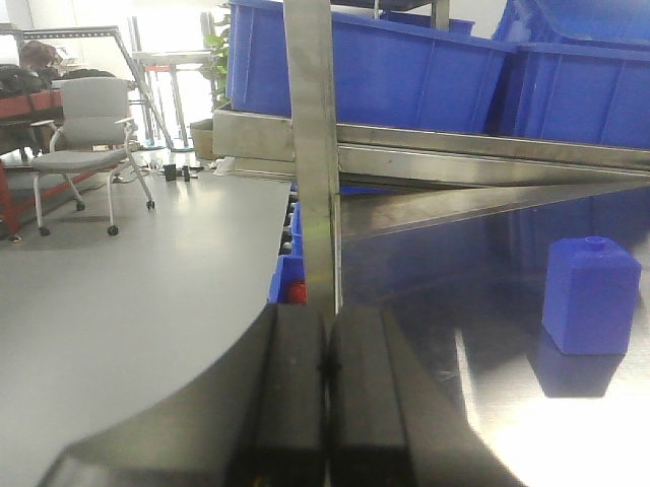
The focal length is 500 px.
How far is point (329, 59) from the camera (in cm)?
68.2
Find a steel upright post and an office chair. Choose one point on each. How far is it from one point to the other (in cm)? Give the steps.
Steel upright post: pixel (310, 152), depth: about 71.9 cm
Office chair: pixel (92, 133), depth: about 308.4 cm
Difference in the image plane: about 139.7 cm
Depth difference = 308.4 - 71.9 = 236.5 cm
Total distance = sqrt(difference in the image plane^2 + depth difference^2) = sqrt(139.7^2 + 236.5^2) = 274.7 cm
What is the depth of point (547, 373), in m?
0.332
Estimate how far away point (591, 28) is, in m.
1.051
